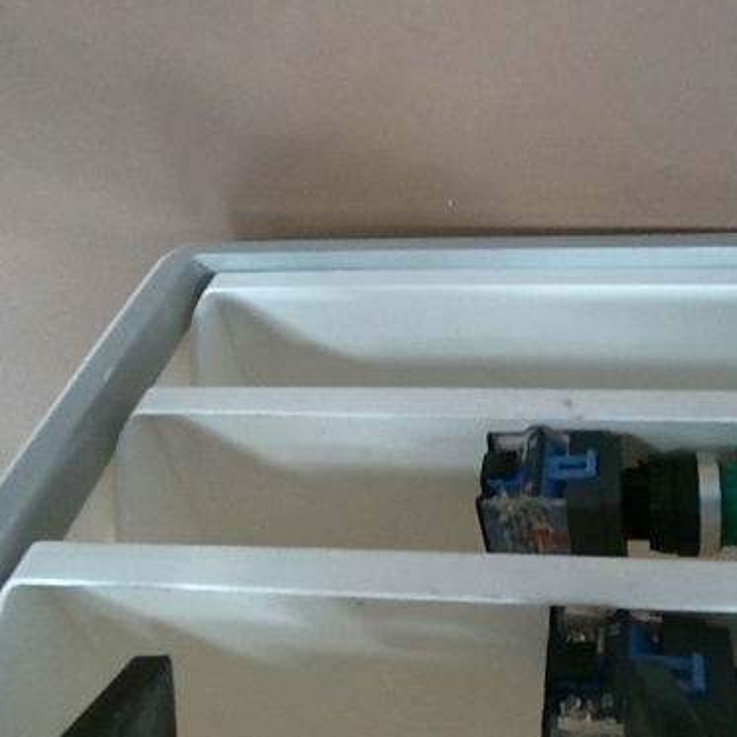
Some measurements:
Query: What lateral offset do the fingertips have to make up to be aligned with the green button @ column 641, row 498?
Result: Something like 6.3 cm to the right.
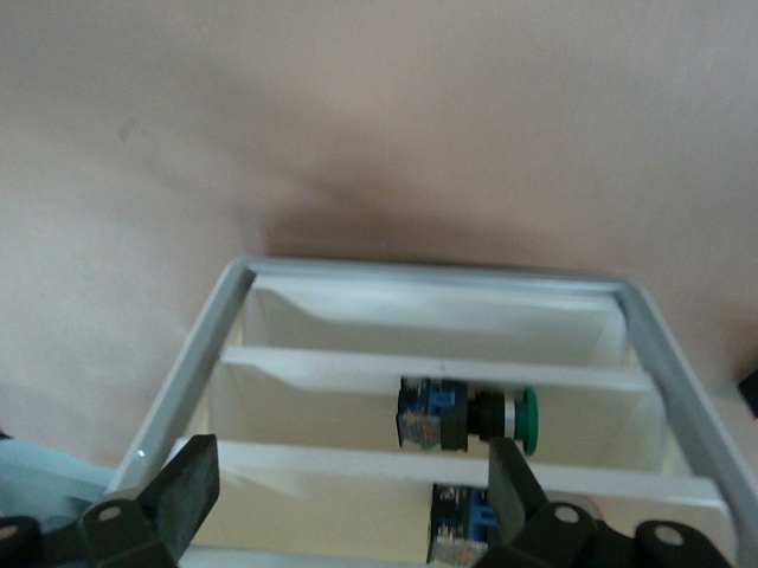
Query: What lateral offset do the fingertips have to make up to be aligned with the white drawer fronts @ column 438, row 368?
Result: Something like 4.2 cm to the right.
